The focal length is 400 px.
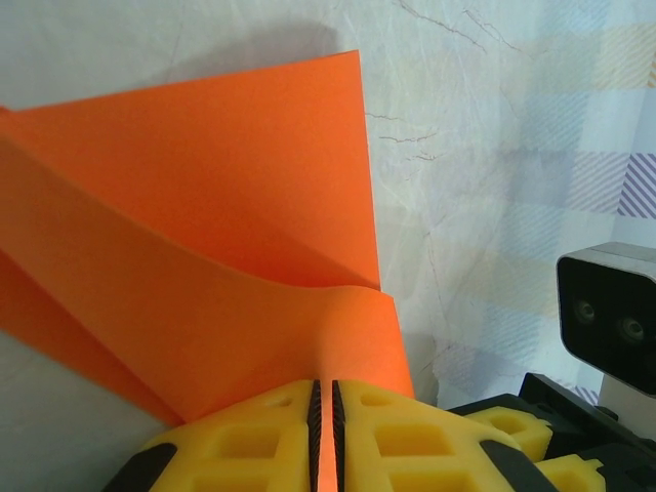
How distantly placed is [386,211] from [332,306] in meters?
0.031

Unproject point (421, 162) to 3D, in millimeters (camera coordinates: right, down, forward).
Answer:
(29, -25, 117)

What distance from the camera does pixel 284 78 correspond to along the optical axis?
2.84 inches

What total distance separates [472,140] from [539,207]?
4.35 inches

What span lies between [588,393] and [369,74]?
0.662m

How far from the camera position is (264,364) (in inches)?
3.20

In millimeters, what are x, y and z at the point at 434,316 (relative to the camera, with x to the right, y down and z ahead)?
(40, 25, 145)

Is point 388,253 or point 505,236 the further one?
point 505,236

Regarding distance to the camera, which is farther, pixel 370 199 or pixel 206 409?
pixel 370 199

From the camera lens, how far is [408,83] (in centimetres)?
10.4

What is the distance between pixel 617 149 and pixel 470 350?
363 millimetres

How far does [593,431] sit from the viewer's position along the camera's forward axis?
0.142 metres

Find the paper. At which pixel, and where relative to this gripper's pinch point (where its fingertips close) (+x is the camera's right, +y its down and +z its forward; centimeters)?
[194,256], offset (-2.1, -3.4, -2.8)

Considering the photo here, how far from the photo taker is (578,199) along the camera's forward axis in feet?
0.999

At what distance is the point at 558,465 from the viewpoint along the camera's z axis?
12.3 cm

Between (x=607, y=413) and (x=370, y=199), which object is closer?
(x=370, y=199)

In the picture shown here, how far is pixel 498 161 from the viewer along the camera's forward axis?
0.537ft

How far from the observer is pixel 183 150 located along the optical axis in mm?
61
